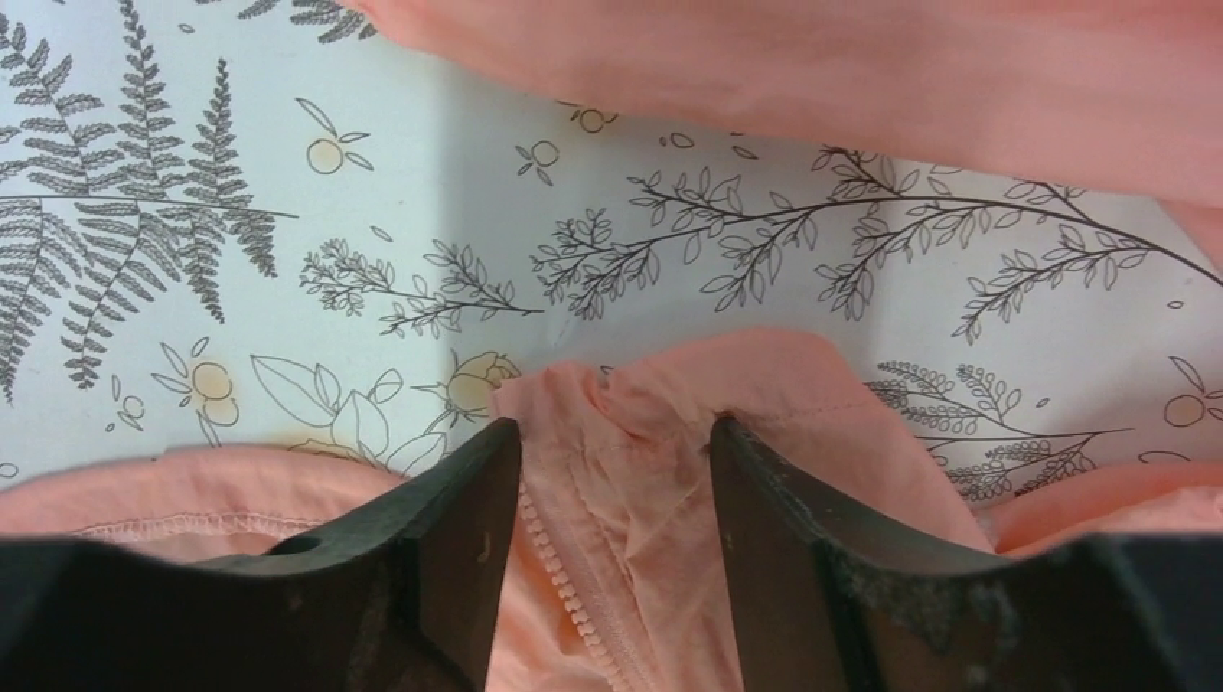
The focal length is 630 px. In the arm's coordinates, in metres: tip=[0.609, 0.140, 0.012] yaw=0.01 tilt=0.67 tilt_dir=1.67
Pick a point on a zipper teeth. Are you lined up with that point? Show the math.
Zipper teeth: at (541, 541)
Where the gripper would land if it went straight down: (614, 429)
Gap right in the picture ≈ -0.017 m
Gap up in the picture ≈ -0.028 m
Picture right, in the arm's axes = (cos(yaw), sin(yaw)) = (cos(0.01), sin(0.01)) = (1.000, 0.010)
Picture up, in the arm's axes = (-sin(yaw), cos(yaw)) = (-0.010, 1.000)
Move = gap right × picture right + gap up × picture up = -0.017 × (1.000, 0.010) + (-0.028) × (-0.010, 1.000) = (-0.017, -0.028) m
New position = tip + move = (0.609, 0.140) + (-0.017, -0.028) = (0.592, 0.112) m
Distance to move = √((-0.017)² + (-0.028)²) = 0.033 m
Lined up (within 0.02 m)? 0.033 ≥ 0.02, so no
